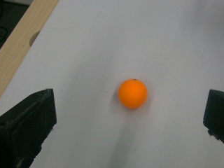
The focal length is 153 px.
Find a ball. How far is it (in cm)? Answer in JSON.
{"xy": [133, 93], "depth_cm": 19.8}
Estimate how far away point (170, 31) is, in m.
0.27
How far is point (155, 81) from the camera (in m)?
0.24
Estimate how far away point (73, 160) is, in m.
0.22
